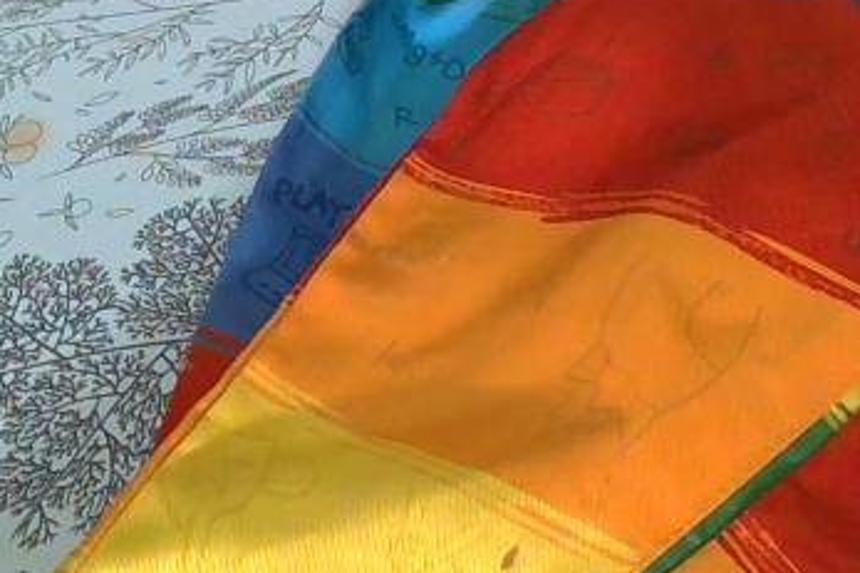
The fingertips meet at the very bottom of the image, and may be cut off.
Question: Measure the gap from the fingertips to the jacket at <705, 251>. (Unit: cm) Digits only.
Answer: 9.5

